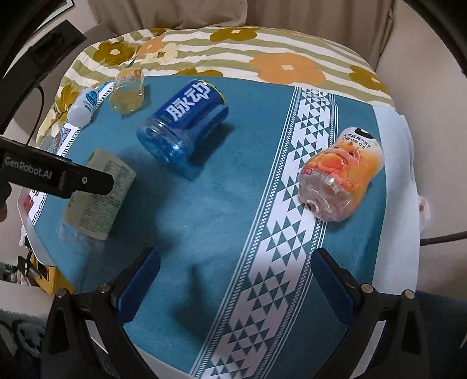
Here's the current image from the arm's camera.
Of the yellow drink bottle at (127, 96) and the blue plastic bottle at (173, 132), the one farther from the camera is the yellow drink bottle.
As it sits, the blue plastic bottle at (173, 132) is 0.062 m tall.
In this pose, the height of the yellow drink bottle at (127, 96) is 0.059 m.
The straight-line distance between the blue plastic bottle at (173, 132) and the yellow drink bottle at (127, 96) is 0.168 m.
